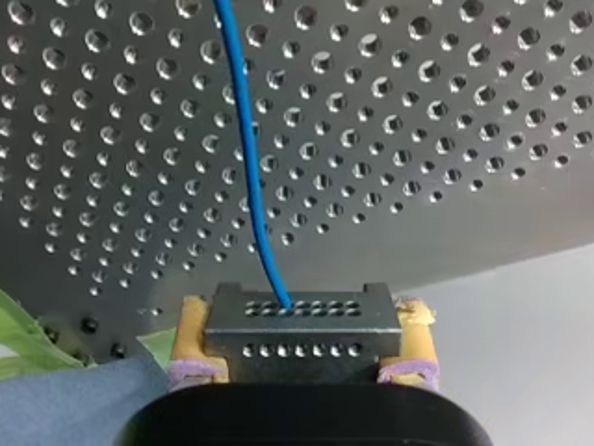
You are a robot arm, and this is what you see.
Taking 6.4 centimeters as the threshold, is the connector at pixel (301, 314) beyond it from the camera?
yes
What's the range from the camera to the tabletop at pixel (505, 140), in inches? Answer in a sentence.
The tabletop at pixel (505, 140) has a depth from the camera of 10.3 inches.
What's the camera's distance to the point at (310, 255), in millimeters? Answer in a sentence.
The camera is separated from the point at (310, 255) by 311 millimeters.
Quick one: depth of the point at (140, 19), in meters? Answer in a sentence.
In this image, the depth of the point at (140, 19) is roughly 0.218 meters.
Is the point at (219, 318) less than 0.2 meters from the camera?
yes
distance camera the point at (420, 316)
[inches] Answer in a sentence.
In this image, the depth of the point at (420, 316) is roughly 5.0 inches.
